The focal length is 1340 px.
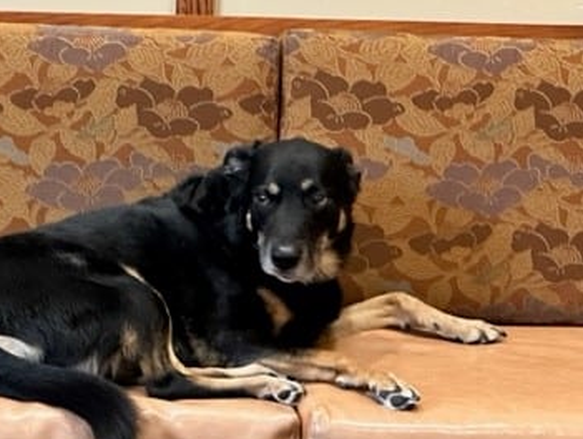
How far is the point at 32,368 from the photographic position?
2.12 metres

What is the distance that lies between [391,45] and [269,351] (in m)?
0.77

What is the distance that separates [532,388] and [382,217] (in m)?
0.59

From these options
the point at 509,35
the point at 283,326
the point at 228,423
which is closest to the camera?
the point at 228,423

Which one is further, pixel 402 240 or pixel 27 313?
pixel 402 240

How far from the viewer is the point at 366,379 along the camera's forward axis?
7.37 feet

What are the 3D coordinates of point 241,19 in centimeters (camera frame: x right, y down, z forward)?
(-11, -45, 300)

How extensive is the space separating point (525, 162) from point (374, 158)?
31 centimetres

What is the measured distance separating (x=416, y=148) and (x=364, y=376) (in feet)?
2.15

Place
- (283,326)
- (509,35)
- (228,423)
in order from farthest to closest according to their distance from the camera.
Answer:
(509,35) → (283,326) → (228,423)

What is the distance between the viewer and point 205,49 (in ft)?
9.01

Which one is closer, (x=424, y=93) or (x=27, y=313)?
(x=27, y=313)

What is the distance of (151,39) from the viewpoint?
2750mm

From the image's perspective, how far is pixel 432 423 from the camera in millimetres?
2131

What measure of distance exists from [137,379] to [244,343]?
0.25 meters

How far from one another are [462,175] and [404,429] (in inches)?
30.7

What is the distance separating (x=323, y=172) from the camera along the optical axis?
8.03 feet

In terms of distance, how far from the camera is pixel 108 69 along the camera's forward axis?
271 centimetres

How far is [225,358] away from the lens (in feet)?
7.87

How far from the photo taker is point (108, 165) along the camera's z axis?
2705 mm

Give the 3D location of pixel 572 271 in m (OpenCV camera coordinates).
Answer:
(0.58, 0.11, 2.75)

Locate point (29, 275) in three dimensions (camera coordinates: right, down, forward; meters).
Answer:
(-0.45, 0.10, 2.28)
